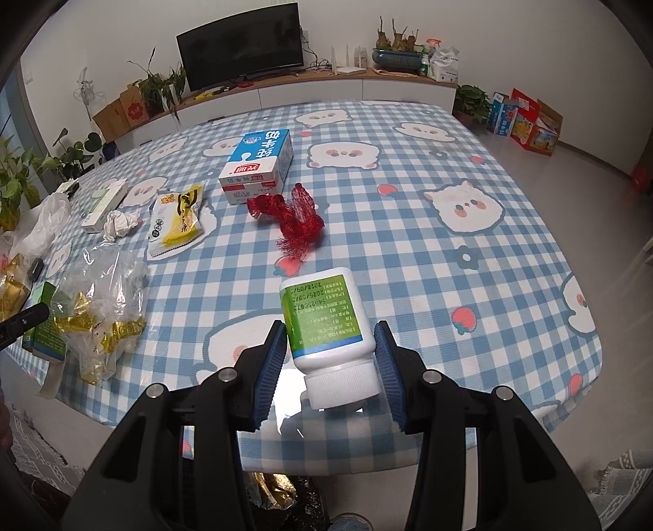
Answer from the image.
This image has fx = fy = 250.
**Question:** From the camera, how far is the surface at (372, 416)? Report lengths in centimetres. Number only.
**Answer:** 14.7

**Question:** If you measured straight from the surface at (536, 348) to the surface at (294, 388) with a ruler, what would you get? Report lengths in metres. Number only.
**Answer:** 0.208

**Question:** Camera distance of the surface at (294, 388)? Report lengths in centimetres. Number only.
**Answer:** 16.1

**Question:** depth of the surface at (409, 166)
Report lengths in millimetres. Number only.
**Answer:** 308

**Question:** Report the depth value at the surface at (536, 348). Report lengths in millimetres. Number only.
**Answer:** 159

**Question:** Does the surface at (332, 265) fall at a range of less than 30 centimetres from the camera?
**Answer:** Yes

